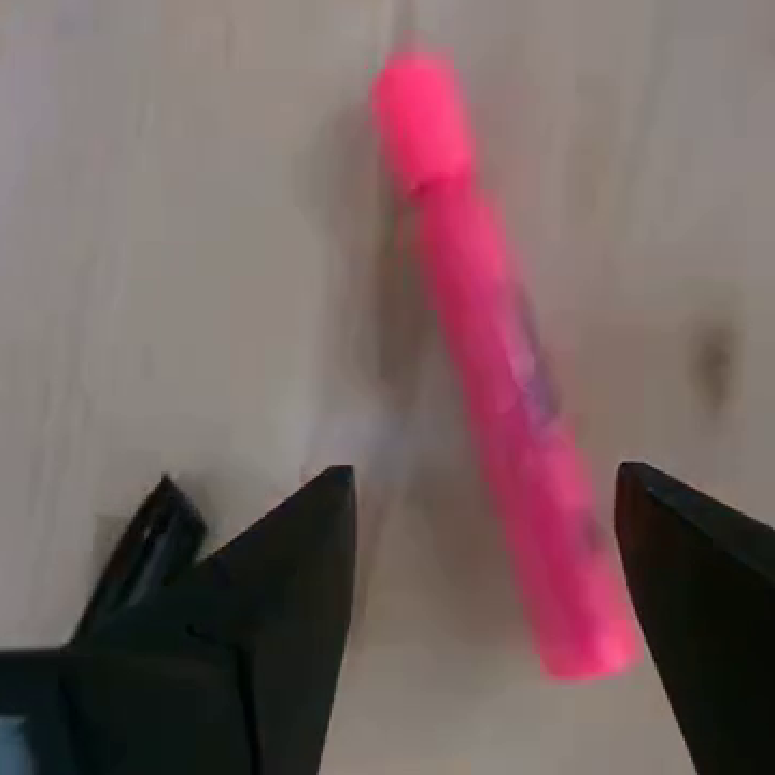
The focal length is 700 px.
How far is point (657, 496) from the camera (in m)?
0.091
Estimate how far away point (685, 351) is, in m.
0.146
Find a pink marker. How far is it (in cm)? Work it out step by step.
Position in the image: (534, 470)
Edges: (406, 52), (597, 674)
Apparent size = √((597 - 406)² + (674 - 52)²) = 651 px
Physical size ≈ 12.7 cm
Depth = focal length · physical size / apparent size = 700 · 12.7 / 651 = 13.7 cm
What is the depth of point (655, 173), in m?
0.151
